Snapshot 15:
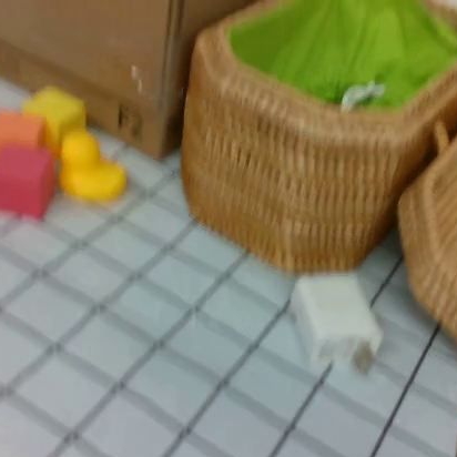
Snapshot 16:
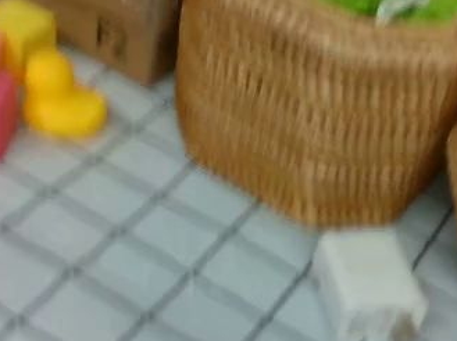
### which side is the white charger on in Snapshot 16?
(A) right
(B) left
A

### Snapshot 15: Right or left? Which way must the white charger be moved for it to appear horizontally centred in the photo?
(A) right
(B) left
B

